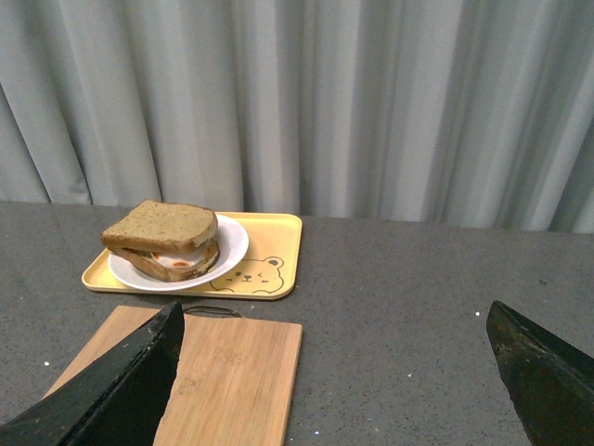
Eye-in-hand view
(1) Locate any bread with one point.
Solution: (161, 226)
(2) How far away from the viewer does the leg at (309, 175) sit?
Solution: Leg not found
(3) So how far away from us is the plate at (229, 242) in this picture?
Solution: Approx. 57.8 cm
